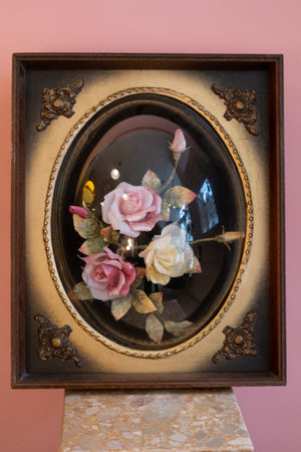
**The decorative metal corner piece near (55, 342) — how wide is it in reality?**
For the decorative metal corner piece near (55, 342), the width is 52 mm.

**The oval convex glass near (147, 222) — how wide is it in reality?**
For the oval convex glass near (147, 222), the width is 243 mm.

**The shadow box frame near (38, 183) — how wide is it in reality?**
For the shadow box frame near (38, 183), the width is 344 mm.

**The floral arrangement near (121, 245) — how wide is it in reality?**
For the floral arrangement near (121, 245), the width is 206 mm.

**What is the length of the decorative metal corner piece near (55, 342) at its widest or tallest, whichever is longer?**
Measured end to end, the decorative metal corner piece near (55, 342) is approximately 83 mm.

